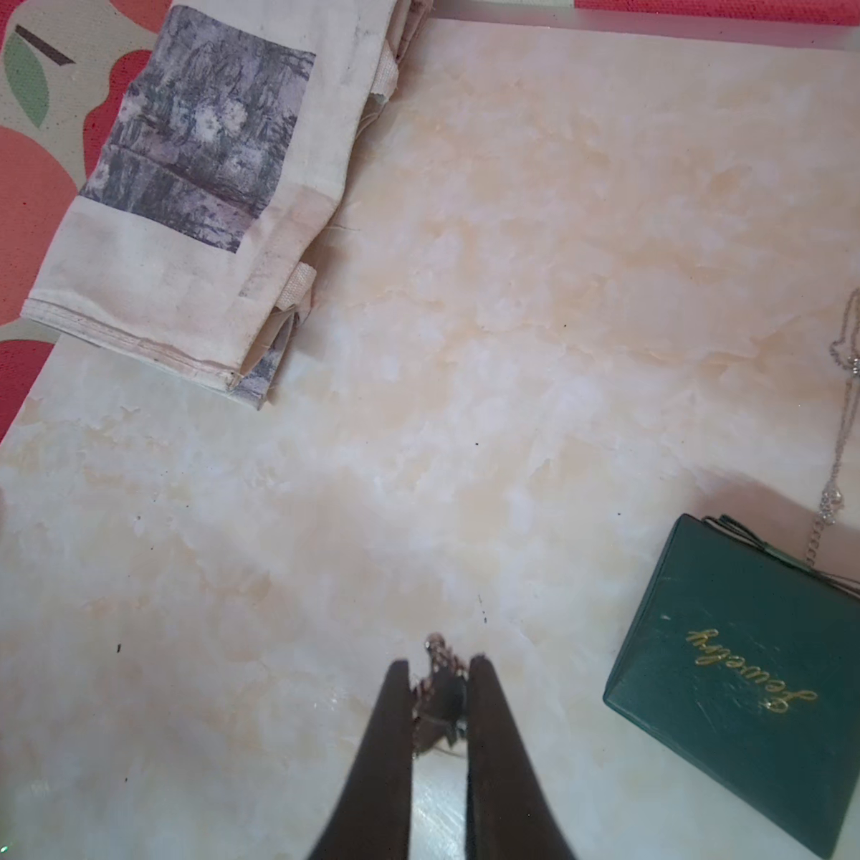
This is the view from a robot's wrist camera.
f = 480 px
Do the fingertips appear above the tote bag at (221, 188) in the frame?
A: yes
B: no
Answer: B
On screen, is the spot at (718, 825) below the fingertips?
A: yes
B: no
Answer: A
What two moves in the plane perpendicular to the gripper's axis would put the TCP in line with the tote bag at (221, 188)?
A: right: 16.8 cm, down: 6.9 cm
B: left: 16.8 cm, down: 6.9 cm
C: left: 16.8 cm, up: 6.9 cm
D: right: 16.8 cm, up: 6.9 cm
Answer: C
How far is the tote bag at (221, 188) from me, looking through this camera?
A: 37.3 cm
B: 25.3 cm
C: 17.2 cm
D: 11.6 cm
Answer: A
